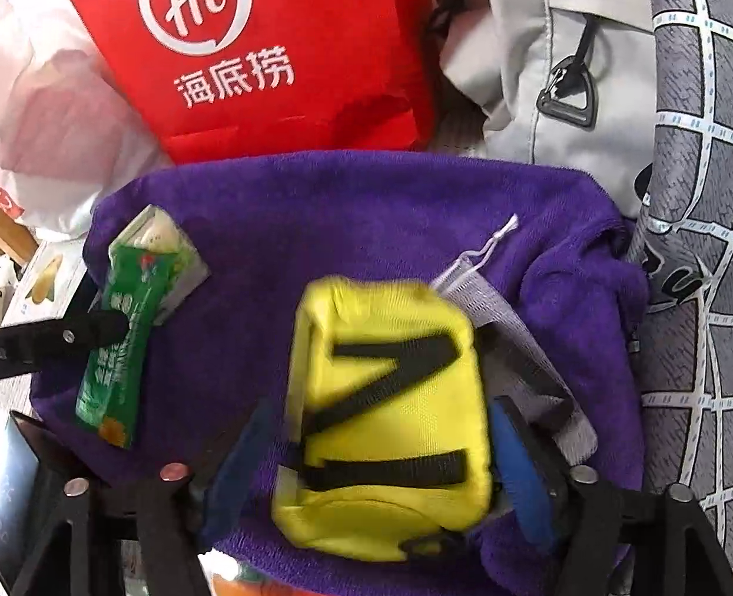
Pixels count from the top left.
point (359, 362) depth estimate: 13.1 centimeters
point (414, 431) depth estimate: 11.6 centimeters
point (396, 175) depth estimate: 19.8 centimeters
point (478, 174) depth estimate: 18.3 centimeters
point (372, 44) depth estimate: 16.1 centimeters
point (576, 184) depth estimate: 16.0 centimeters
